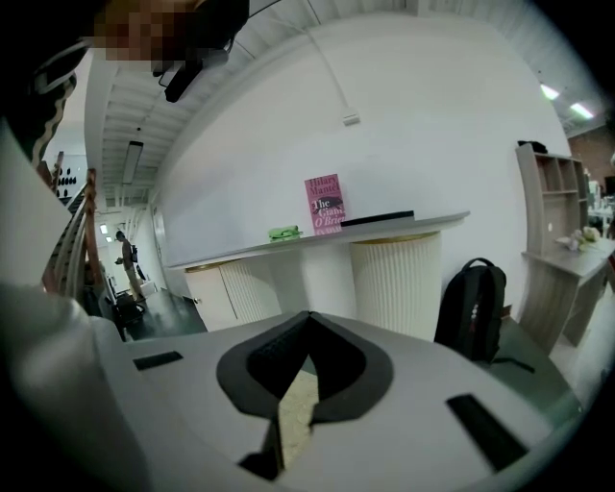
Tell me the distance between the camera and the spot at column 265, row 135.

85.8 cm

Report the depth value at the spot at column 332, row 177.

64.3 cm

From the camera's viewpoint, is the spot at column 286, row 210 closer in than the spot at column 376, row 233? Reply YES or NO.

NO

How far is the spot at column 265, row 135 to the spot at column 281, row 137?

13.9 cm

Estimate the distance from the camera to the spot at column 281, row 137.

81.8 cm

